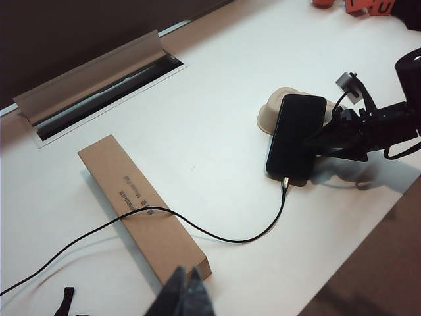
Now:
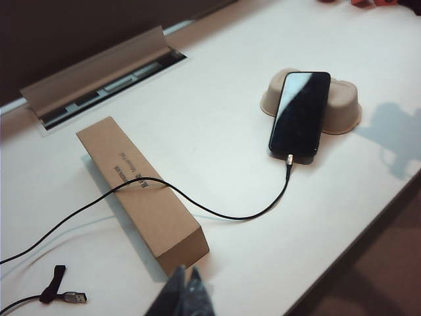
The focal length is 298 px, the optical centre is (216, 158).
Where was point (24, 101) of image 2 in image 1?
[16, 106]
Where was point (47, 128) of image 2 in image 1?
[42, 138]
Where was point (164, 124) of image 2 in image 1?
[163, 138]
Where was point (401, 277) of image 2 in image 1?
[375, 268]
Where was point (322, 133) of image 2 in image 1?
[317, 156]
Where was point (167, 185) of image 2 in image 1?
[172, 214]
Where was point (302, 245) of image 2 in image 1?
[296, 269]
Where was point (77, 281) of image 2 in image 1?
[86, 302]
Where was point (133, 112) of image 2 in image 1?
[131, 124]
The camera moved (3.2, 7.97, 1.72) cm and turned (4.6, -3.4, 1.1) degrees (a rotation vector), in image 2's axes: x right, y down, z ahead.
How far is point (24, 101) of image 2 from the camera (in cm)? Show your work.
In image 1: (16, 106)
Lens distortion: small
Corrected for the turn = (16, 106) rotated by (-4.6, 3.4, -1.1) degrees = (42, 135)
Shift in y = 135 - 101 = 34 px
Pixels from centre = 135 - 158 = -23 px
Depth = (focal length · move down - pixels from centre · move ahead) / shift = (298 · 7.97 - (-23) · 1.72) / 34 = (2375.06 - (-39.56)) / 34 = 2414.62 / 34 = 71.0 cm
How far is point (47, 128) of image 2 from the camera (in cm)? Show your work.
In image 1: (42, 138)
Lens distortion: small
Corrected for the turn = (42, 138) rotated by (-4.6, 3.4, -1.1) degrees = (65, 165)
Shift in y = 165 - 128 = 37 px
Pixels from centre = 165 - 158 = 7 px
Depth = (focal length · move down - pixels from centre · move ahead) / shift = (298 · 7.97 - 7 · 1.72) / 37 = (2375.06 - 12.04) / 37 = 2363.02 / 37 = 63.9 cm
